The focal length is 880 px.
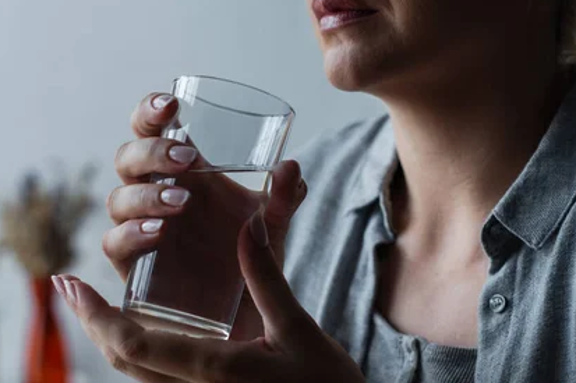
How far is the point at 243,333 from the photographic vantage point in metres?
1.03

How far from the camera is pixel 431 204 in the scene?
125 centimetres

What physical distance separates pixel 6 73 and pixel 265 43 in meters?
0.87

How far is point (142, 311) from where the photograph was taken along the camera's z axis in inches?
33.7

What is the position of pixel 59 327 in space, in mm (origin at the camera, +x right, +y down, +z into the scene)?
(-669, 401, 2590)

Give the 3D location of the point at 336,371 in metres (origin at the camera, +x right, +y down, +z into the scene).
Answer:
(0.05, 0.17, 0.84)

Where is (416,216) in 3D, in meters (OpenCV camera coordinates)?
(0.19, 0.04, 1.28)

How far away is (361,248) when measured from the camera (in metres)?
1.32

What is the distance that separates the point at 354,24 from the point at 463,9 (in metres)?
0.13

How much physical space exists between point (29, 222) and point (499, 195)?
171cm

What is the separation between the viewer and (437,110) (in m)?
1.12

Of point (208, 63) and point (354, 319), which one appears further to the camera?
point (208, 63)

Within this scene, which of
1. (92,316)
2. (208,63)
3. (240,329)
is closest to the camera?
(92,316)

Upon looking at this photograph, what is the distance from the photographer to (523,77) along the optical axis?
45.3 inches

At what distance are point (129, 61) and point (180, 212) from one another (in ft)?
6.88

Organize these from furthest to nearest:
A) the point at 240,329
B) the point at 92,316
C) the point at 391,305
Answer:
1. the point at 391,305
2. the point at 240,329
3. the point at 92,316

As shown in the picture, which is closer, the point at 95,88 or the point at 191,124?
the point at 191,124

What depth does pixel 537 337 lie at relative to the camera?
1.02 m

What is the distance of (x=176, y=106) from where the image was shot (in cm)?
88

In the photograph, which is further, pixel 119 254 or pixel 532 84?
pixel 532 84

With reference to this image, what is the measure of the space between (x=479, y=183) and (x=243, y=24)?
5.68 ft

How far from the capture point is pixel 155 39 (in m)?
2.86

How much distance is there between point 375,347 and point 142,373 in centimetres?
45
